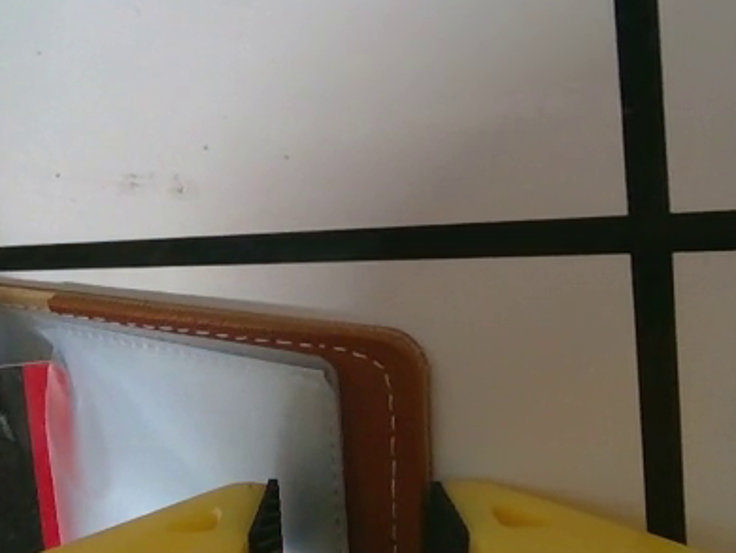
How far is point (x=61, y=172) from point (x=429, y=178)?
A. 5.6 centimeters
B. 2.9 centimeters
A. 5.6 centimeters
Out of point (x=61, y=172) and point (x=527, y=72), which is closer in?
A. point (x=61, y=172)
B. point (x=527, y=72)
B. point (x=527, y=72)
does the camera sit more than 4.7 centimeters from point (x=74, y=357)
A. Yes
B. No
A. Yes
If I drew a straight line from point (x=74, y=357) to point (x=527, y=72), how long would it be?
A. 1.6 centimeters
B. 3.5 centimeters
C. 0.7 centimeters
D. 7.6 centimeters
D. 7.6 centimeters
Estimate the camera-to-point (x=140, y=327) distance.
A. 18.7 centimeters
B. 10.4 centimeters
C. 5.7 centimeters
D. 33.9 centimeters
B. 10.4 centimeters
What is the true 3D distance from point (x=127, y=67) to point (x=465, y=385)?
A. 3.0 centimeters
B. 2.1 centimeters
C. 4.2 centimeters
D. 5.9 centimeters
D. 5.9 centimeters
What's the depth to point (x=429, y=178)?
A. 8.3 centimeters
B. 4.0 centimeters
A. 8.3 centimeters
